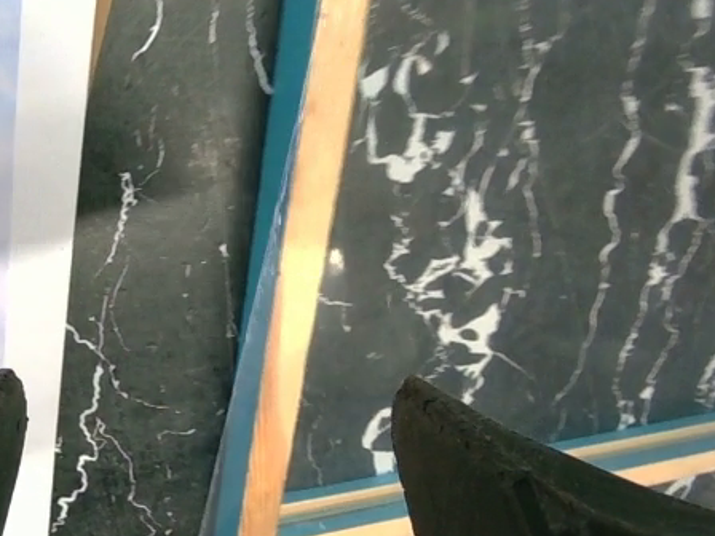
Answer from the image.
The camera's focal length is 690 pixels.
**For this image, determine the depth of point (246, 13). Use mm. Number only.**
182

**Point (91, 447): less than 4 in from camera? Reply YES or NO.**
NO

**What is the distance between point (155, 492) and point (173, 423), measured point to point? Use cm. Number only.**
3.0

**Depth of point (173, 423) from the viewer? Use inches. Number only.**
8.9

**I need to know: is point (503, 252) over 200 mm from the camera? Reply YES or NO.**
YES

